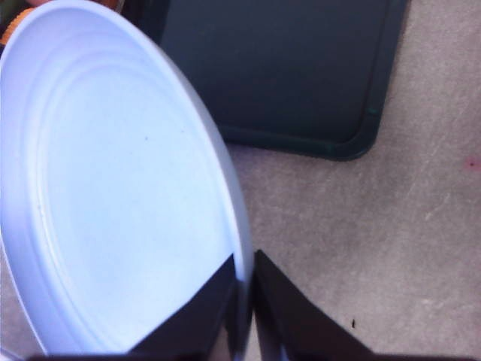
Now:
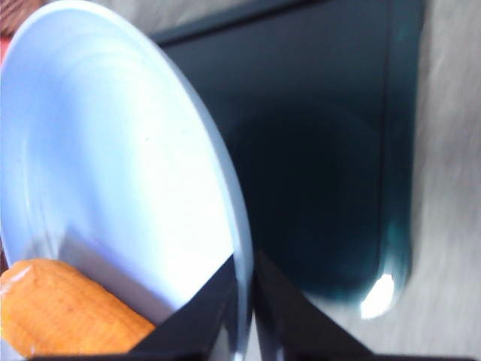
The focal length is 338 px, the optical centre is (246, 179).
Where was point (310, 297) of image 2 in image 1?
[303, 157]
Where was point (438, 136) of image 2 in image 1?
[405, 64]
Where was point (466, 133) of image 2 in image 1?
[421, 64]
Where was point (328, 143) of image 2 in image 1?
[338, 60]
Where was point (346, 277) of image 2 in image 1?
[334, 142]
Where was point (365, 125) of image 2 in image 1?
[365, 52]
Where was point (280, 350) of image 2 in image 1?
on the gripper
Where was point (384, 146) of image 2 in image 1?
[375, 64]
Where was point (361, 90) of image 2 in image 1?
[366, 31]
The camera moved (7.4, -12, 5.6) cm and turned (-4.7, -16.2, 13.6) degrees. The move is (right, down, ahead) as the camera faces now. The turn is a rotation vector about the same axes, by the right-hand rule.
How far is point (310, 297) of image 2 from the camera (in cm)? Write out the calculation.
Same point in image 1: (303, 157)
Lens distortion: small
With the camera's turn undone = (303, 157) rotated by (4.7, 16.2, -13.6) degrees = (398, 99)
Parallax in y = 99 − 297 = -198 px
Pixels from centre = 99 − 179 = -80 px
Depth = (focal length × move down − pixels from centre × move ahead) ÷ parallax = (338 × (-12) − (-80) × 5.6) ÷ (-198) = (-4056 − (-448)) ÷ (-198) = -3608 ÷ (-198) = 18.2 cm
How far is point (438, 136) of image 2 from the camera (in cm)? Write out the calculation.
Same point in image 1: (405, 64)
Lens distortion: small
With the camera's turn undone = (405, 64) rotated by (4.7, 16.2, -13.6) degrees = (507, -50)
Parallax in y = -50 − 136 = -186 px
Pixels from centre = -50 − 179 = -229 px
Depth = (focal length × move down − pixels from centre × move ahead) ÷ parallax = (338 × (-12) − (-229) × 5.6) ÷ (-186) = (-4056 − (-1282.4)) ÷ (-186) = -2773.6 ÷ (-186) = 14.9 cm
